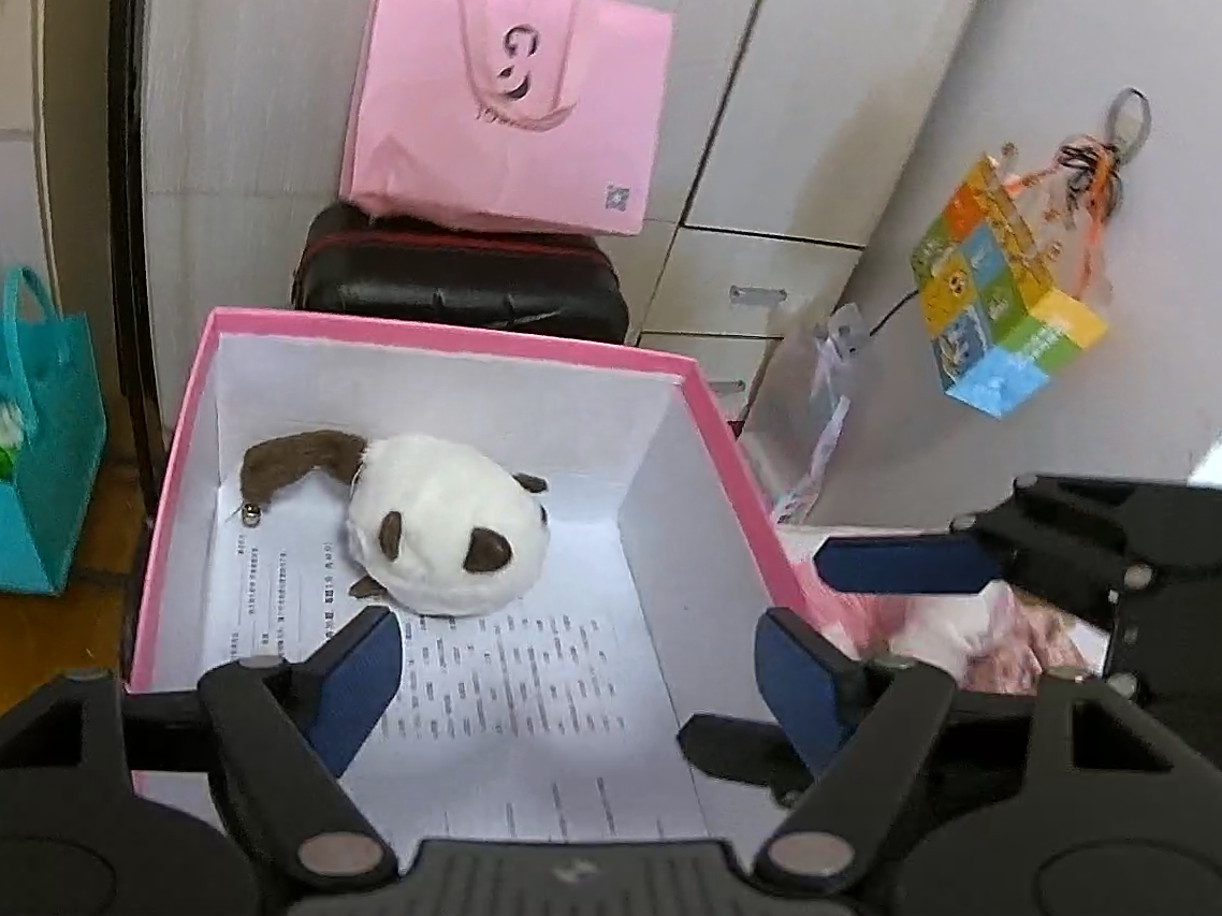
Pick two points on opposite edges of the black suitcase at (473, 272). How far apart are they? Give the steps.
Physical size ≈ 28.5 cm
Endpoints: (303, 254), (618, 288)
Size in pixels = sqrt((618 - 303)^2 + (288 - 254)^2) = 317 px
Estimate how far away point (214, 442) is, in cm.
25.7
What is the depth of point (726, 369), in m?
1.062
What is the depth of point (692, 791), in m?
0.251
